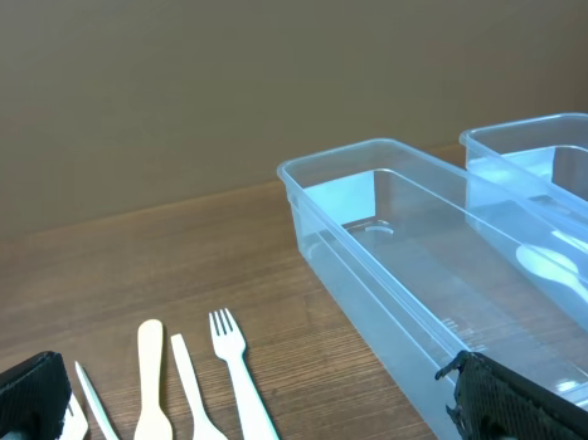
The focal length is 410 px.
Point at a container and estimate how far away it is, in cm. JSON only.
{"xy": [452, 275], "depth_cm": 37.9}
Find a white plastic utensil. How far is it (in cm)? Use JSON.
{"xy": [205, 433], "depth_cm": 27.8}
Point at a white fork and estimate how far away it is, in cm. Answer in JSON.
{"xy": [253, 423], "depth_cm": 28.0}
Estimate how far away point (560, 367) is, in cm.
27.9
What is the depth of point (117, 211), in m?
0.618
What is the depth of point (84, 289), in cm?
46.0
